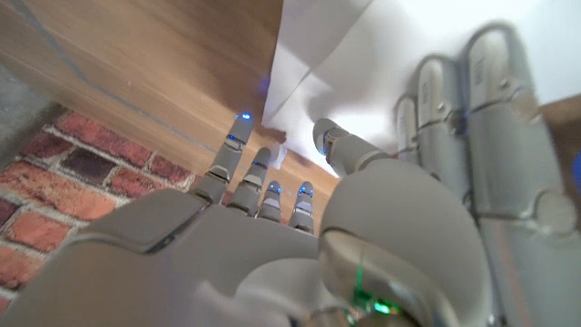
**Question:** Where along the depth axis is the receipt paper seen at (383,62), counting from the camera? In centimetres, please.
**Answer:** 9.2 cm.

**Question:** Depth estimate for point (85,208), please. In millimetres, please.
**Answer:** 436 mm.

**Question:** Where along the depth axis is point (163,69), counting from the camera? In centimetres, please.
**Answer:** 17.3 cm.

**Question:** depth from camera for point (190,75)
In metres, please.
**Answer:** 0.165 m.

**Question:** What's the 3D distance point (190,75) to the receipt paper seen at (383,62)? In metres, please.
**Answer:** 0.143 m.

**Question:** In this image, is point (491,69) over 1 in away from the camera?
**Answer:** Yep.

